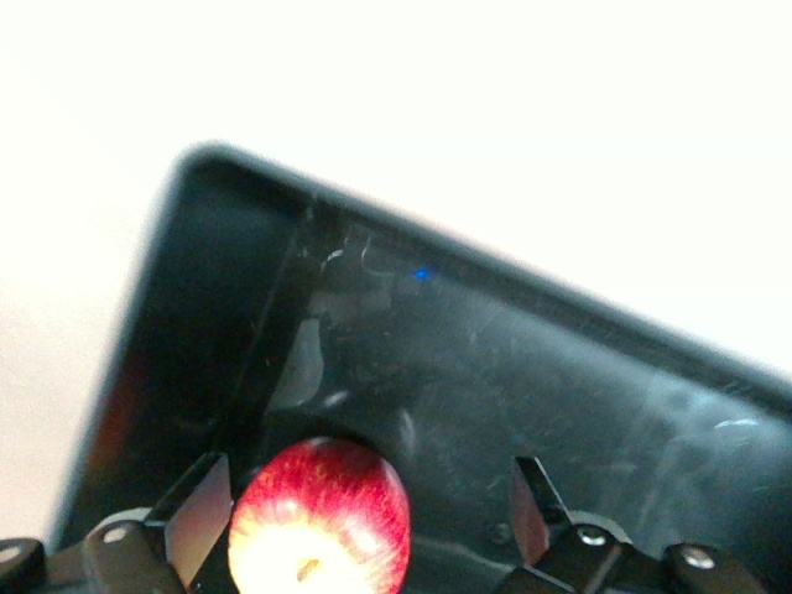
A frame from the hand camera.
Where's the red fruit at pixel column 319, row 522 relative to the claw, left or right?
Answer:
left
